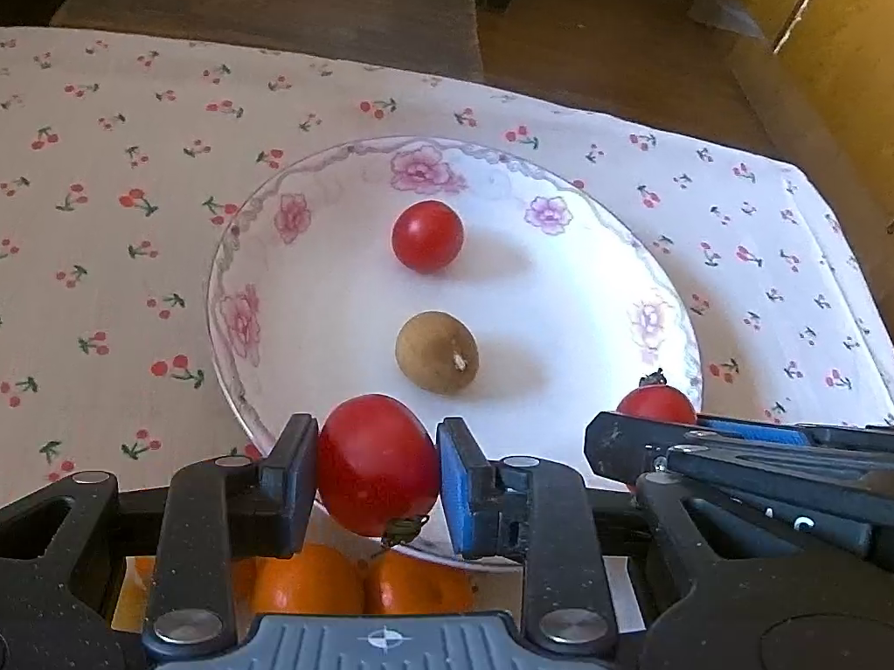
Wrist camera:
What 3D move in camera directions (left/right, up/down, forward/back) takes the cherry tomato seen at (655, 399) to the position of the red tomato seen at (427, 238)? left by 63 millimetres, up by 52 millimetres, forward by 71 millimetres
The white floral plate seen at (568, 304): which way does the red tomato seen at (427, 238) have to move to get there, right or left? right
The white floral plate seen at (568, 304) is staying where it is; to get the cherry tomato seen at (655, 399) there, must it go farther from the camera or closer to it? farther
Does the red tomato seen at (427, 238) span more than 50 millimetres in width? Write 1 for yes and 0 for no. 0
